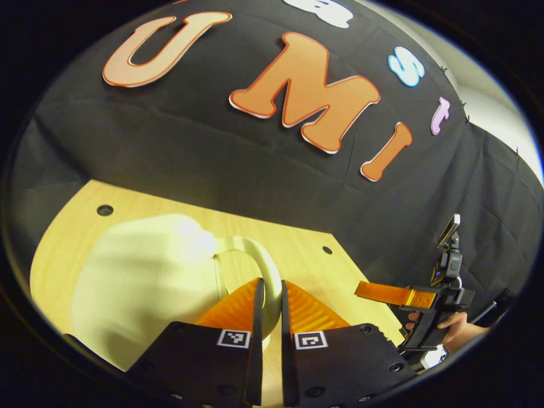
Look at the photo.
### Judging by depth only, is pixel <348, 172> nearer to the viewer than pixel <212, 147>? (Y/N)
N.

### I wonder if pixel <338, 201> is further away from the camera than pixel <275, 294>. (Y/N)
Y.

### Find how much deeper pixel <411, 189> is than pixel <234, 75> in this image. In centimeters, please. Leave out the unit.
33.3

### Between pixel <234, 75> and pixel <411, 189>, how far is it? In centimeters, please. Leave out the unit.
86.0

### please estimate depth for pixel <421, 237>
In centimeters, please. Leave out the unit.
74.2

